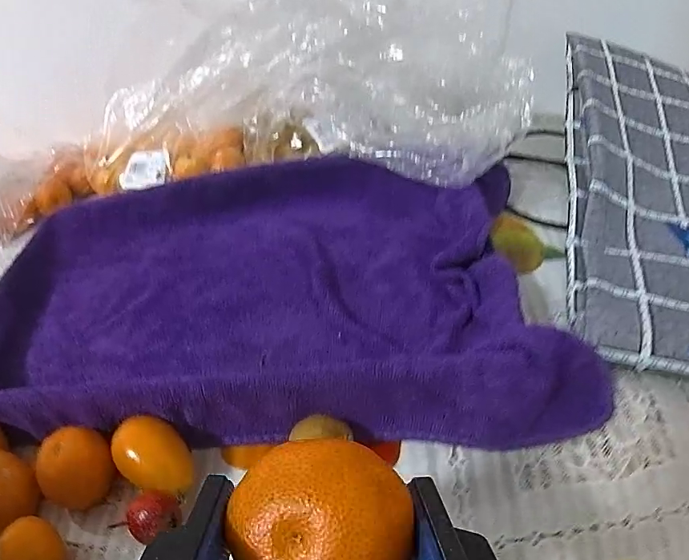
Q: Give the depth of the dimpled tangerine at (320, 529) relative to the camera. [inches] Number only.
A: 3.4
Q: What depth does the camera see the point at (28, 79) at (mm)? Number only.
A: 458
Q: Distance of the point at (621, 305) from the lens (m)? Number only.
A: 0.216
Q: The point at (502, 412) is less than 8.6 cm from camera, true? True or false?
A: false
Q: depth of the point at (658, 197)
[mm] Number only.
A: 280
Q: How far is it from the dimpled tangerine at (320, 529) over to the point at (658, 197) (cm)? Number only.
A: 30.8
